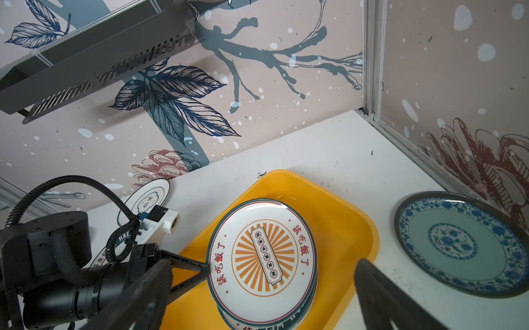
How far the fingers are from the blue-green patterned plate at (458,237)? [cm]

About 36.0 cm.

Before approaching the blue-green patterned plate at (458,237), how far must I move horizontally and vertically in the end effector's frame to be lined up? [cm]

Right by 30.0 cm, down by 13.6 cm.

